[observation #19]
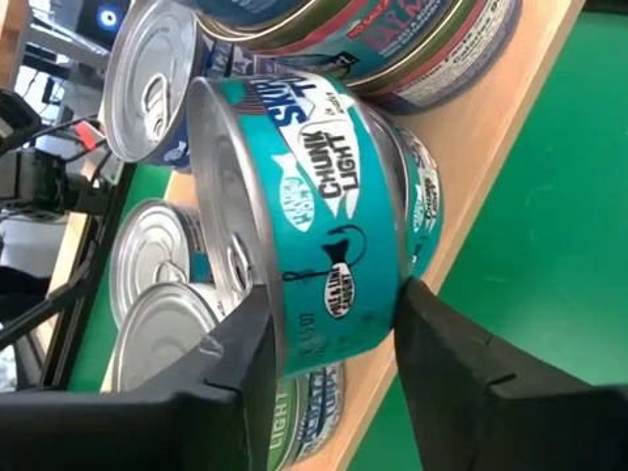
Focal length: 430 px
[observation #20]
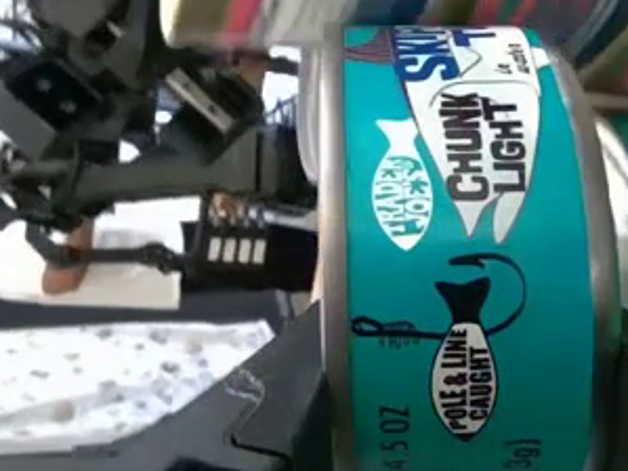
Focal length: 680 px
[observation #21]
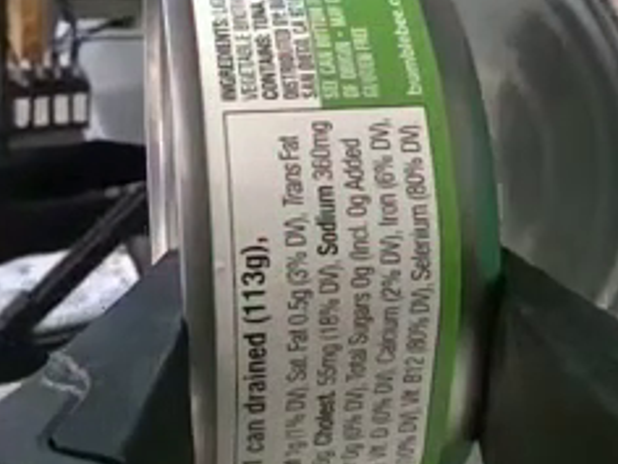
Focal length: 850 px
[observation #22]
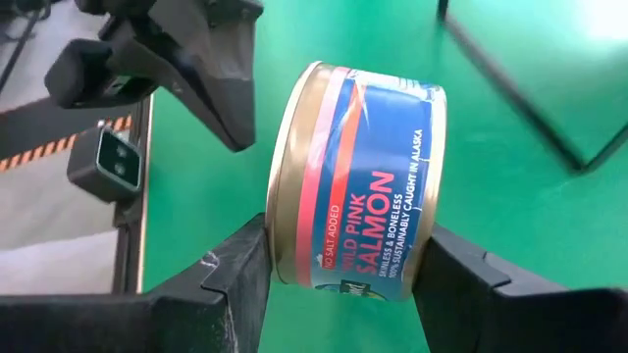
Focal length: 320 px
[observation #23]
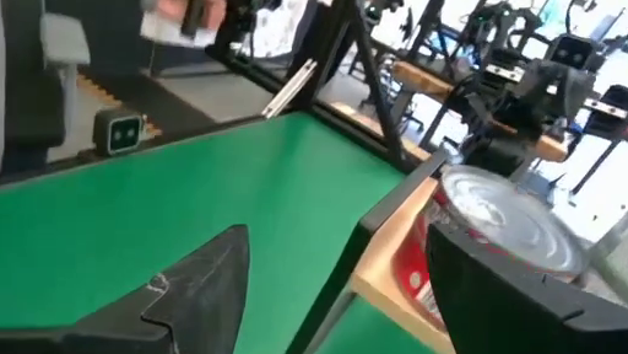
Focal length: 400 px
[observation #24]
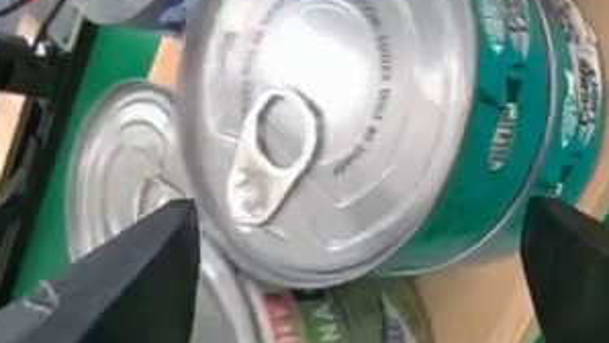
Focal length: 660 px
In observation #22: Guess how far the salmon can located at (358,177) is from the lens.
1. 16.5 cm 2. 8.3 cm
2
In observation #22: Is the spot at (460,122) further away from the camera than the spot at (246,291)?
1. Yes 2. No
1
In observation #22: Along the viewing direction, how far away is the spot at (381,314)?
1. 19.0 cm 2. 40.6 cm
1
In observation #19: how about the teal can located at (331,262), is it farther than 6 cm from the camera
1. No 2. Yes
2
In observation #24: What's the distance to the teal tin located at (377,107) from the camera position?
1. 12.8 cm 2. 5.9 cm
1
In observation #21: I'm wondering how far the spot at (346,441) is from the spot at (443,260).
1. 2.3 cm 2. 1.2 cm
1
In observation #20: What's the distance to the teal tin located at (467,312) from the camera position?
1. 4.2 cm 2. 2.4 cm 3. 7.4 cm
3
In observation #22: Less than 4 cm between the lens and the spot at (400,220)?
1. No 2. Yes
1
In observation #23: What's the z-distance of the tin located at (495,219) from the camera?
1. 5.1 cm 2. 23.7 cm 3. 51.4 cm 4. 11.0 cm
2
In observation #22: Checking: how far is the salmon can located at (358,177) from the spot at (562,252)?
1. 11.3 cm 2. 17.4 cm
2
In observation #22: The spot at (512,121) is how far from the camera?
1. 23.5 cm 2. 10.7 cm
1
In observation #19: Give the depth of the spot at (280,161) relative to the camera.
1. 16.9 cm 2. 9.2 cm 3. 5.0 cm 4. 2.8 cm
2
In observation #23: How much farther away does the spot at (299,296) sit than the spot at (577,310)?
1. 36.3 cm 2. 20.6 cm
1
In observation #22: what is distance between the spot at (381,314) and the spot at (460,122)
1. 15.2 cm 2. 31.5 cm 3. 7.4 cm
1
